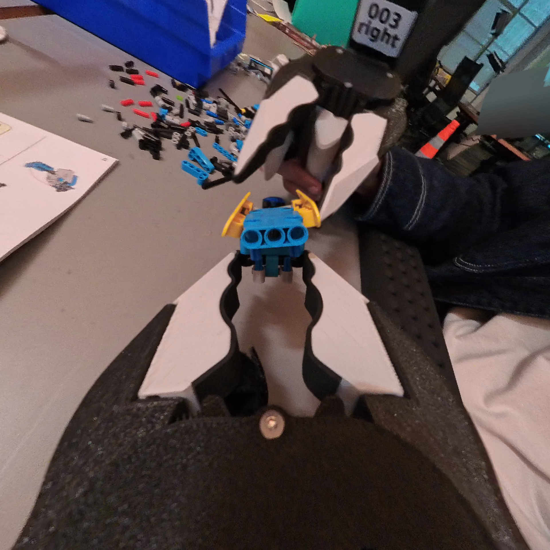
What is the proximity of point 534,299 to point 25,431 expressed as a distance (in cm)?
45.8

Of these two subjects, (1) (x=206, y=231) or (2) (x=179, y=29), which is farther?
(2) (x=179, y=29)

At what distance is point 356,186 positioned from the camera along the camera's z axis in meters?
0.146

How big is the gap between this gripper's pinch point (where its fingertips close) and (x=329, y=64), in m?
0.151

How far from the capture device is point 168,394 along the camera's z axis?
0.062 m

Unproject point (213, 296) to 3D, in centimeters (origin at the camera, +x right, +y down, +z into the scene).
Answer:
(-2.5, 0.9, 9.5)

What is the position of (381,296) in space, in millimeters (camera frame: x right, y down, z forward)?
(116, 24, 251)

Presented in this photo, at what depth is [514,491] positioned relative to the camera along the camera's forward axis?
8.96 inches

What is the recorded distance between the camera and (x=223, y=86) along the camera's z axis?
16.13 inches

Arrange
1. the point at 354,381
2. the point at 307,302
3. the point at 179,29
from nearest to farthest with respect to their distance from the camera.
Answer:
1. the point at 354,381
2. the point at 307,302
3. the point at 179,29

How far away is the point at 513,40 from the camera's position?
4209mm

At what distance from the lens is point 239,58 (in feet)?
1.596

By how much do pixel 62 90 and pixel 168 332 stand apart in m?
0.336

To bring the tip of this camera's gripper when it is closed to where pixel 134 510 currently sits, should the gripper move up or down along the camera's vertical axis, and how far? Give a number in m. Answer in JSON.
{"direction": "down", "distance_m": 0.055}

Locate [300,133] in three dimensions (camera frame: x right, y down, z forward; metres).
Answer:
(0.022, -0.121, 0.198)

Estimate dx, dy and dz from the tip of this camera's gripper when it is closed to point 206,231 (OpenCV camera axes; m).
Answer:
(-0.067, -0.028, 0.073)

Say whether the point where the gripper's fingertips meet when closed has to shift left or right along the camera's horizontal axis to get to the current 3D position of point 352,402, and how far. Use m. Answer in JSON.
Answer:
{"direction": "right", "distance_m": 0.022}

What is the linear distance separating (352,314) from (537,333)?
342 mm

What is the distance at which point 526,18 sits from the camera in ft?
13.234

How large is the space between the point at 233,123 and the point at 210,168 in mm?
121

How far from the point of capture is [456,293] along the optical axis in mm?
328

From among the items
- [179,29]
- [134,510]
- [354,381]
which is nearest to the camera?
[134,510]

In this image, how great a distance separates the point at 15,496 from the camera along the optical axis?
104 millimetres

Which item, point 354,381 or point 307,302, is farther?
point 307,302

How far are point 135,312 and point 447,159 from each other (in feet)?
15.185

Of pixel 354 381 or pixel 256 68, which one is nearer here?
pixel 354 381

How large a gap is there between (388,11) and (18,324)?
309 mm
